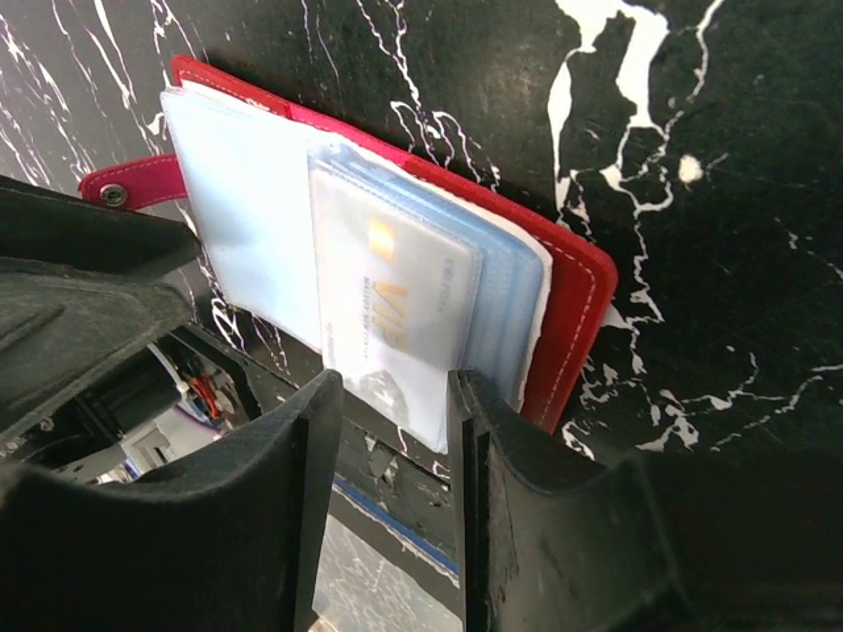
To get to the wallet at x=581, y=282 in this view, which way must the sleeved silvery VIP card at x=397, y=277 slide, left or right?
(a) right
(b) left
(a)
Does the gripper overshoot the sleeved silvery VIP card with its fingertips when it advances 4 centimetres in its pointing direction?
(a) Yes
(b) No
(a)
